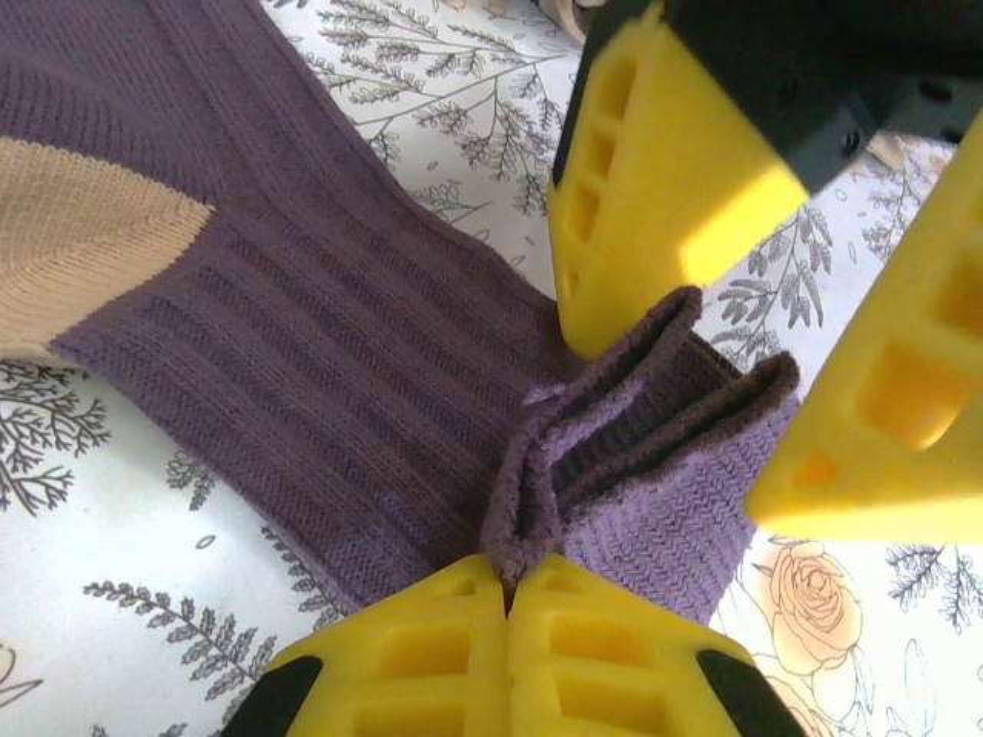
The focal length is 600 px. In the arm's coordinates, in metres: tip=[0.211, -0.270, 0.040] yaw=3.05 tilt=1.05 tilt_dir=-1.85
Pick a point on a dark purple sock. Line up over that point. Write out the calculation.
Dark purple sock: at (309, 307)
Going straight down, the gripper lands at: (508, 588)
Offset right in the image ≈ -0.038 m
Offset up in the image ≈ 0.057 m
Image right, in the arm's axes = (cos(yaw), sin(yaw)) = (cos(3.05), sin(3.05)) = (-0.996, 0.091)
Image up, in the arm's axes = (-sin(yaw), cos(yaw)) = (-0.091, -0.996)
Move = offset right * image right + offset up * image up = -0.038 * (-0.996, 0.091) + 0.057 * (-0.091, -0.996) = (0.033, -0.060) m
Goal = tip + move = (0.211, -0.270) + (0.033, -0.060) = (0.244, -0.330) m
Distance to move = sqrt(0.033^2 + (-0.060)^2) = 0.068 m
Lined up already (within 0.02 m)? 0.068 >= 0.02, so no
